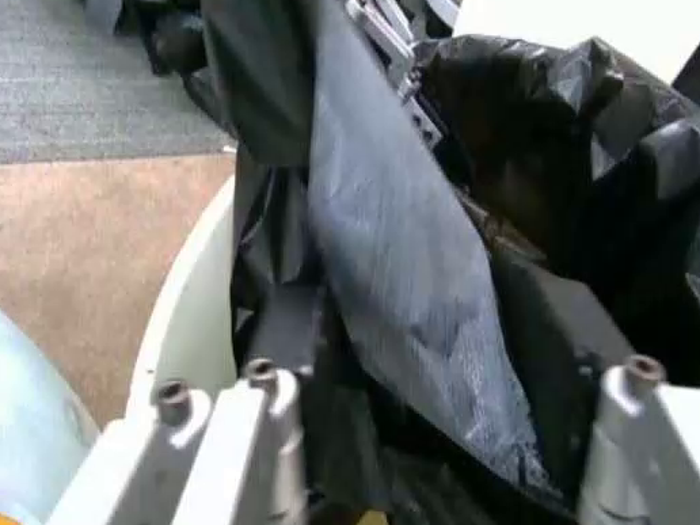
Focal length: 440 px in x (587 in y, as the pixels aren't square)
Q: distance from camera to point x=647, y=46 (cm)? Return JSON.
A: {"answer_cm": 49.1}
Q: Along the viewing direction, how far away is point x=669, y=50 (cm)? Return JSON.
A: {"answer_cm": 46.9}
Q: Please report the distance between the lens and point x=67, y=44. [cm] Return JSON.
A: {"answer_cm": 90.3}
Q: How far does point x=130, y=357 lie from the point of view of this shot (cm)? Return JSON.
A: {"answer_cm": 58.7}
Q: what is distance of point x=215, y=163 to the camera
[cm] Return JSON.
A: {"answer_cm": 79.6}
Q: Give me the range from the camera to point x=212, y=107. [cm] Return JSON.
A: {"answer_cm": 84.5}
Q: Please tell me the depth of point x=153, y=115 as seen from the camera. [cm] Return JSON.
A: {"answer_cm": 84.2}
